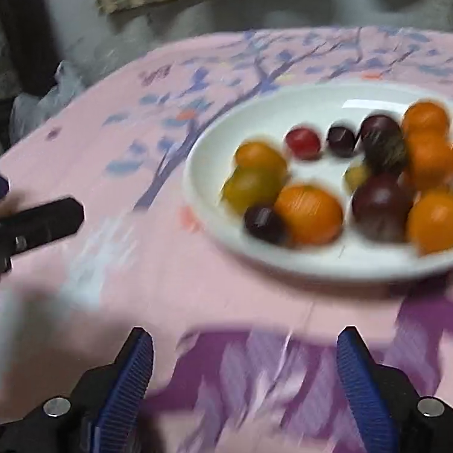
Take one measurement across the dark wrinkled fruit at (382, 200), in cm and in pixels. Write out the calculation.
Actual size ~ 4.0 cm
Edge pixels: (372, 240), (389, 174)
Size in pixels = sqrt((389 - 372)**2 + (240 - 174)**2) = 68 px
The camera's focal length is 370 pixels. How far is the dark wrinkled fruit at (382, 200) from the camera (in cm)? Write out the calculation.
Depth = focal length * actual size / size in pixels = 370 * 4.0 / 68 = 21.8 cm
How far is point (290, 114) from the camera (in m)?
0.34
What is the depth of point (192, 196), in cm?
24.5
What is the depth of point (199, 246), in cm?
25.7
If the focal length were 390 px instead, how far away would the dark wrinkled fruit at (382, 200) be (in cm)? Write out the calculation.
Depth = focal length * actual size / size in pixels = 390 * 4.0 / 68 = 22.9 cm
